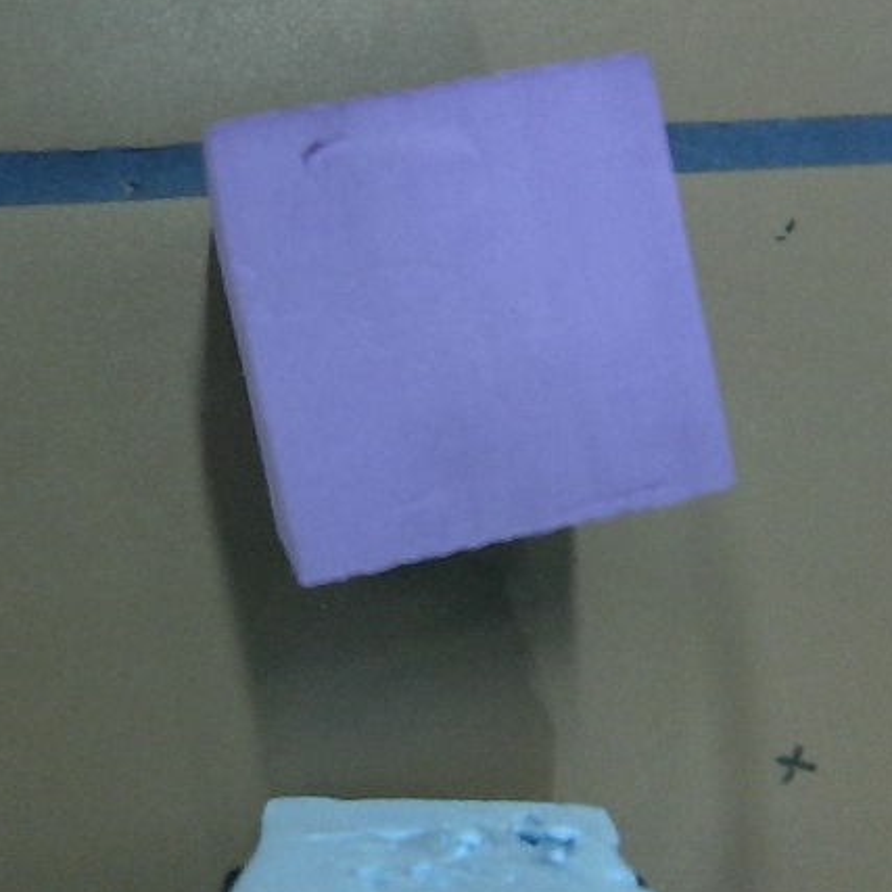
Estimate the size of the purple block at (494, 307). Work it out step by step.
Real size ≈ 6.0 cm
Endpoints: (242, 359), (691, 267)
Size in the image = √((691 - 242)² + (359 - 267)²) = 458 px
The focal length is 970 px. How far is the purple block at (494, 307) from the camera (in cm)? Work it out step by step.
Depth = focal length × real size / size in the image = 970 × 6.0 / 458 = 12.7 cm
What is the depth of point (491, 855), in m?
0.151
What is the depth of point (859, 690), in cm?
19.4
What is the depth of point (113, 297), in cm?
17.7
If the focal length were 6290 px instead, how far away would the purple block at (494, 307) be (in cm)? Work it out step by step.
Depth = focal length × real size / size in the image = 6290 × 6.0 / 458 = 82.4 cm
